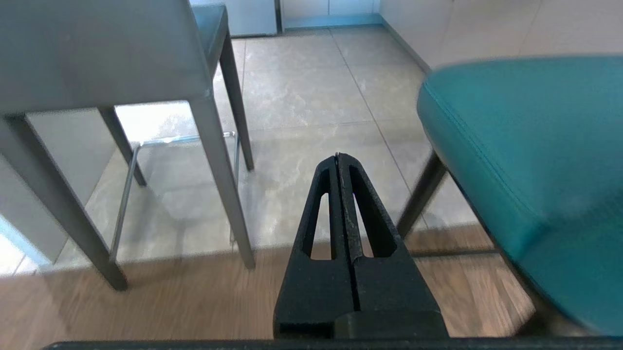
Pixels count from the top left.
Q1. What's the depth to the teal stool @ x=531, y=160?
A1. Roughly 291 mm

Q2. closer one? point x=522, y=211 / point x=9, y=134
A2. Point x=522, y=211

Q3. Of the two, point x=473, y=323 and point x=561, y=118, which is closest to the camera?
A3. Point x=561, y=118

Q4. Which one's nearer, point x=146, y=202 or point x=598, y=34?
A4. Point x=598, y=34

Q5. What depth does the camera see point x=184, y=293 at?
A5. Roughly 833 mm

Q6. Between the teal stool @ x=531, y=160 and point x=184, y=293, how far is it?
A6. Roughly 840 mm

